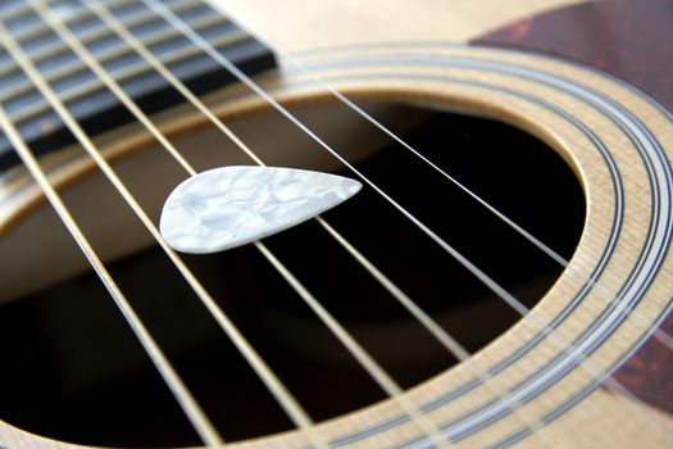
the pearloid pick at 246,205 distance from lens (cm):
19
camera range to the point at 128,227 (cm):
23
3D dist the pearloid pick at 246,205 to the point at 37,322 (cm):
5
